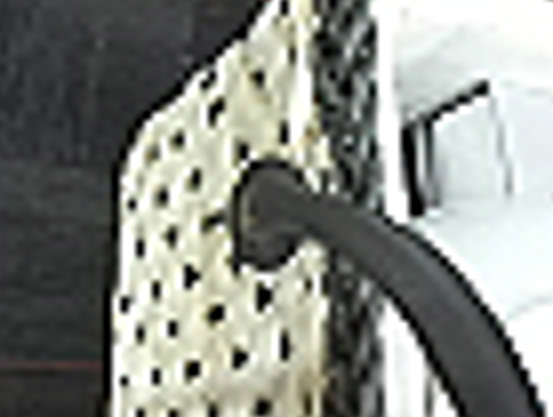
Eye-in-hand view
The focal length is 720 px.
More than 100 cm between the camera and the spot at pixel (x=4, y=68)? Return a boolean.
False
Let me know the depth of the spot at pixel (x=84, y=92). No need to be exact. Answer in a sentence.
The distance from the camera to the spot at pixel (x=84, y=92) is 75 cm.
How far into the scene is the spot at pixel (x=4, y=156), counting from the camera? No need to be exact. Answer in a sentence.
The camera sees the spot at pixel (x=4, y=156) at a depth of 71 cm.
Say how far the spot at pixel (x=4, y=156) is from the spot at pixel (x=92, y=404). No need to be exact. Answer in a sentence.
The straight-line distance between the spot at pixel (x=4, y=156) and the spot at pixel (x=92, y=404) is 26 cm.
The spot at pixel (x=4, y=68) is how far from the spot at pixel (x=84, y=92)? No need to be exact. Answer in a sentence.
The spot at pixel (x=84, y=92) and the spot at pixel (x=4, y=68) sit about 8 cm from each other.
Quick sanity check: the spot at pixel (x=164, y=36) more than 200 cm out from the camera? Return a boolean.
False
How much is the distance from the spot at pixel (x=164, y=36) to the spot at pixel (x=20, y=308)? No need to be exact. Answer in a sentence.
The distance from the spot at pixel (x=164, y=36) to the spot at pixel (x=20, y=308) is 32 cm.
